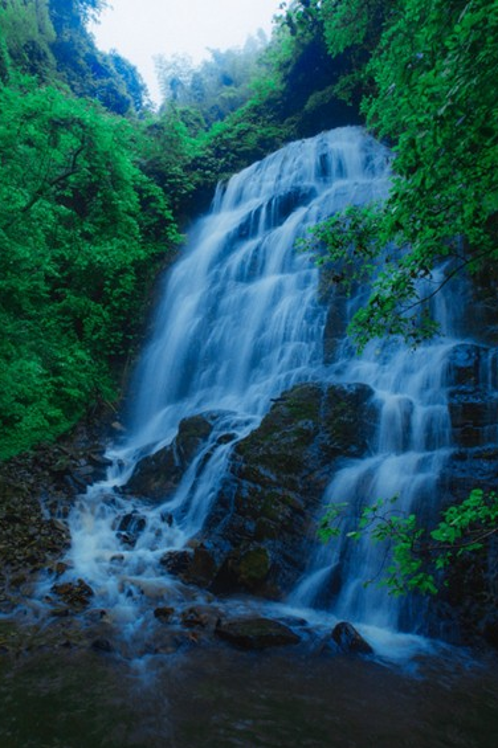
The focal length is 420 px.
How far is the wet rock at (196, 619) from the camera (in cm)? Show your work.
Opposite edges: (180, 618), (209, 618)
True size ≈ 35.9 cm
Size in the image = 209 - 180 = 29 px
Distance = focal length × true size / size in the image = 420 × 35.9 / 29 = 519.9 cm
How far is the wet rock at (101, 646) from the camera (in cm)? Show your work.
Opposite edges: (91, 646), (112, 646)
True size ≈ 23.7 cm
Size in the image = 112 - 91 = 21 px
Distance = focal length × true size / size in the image = 420 × 23.7 / 21 = 474.0 cm
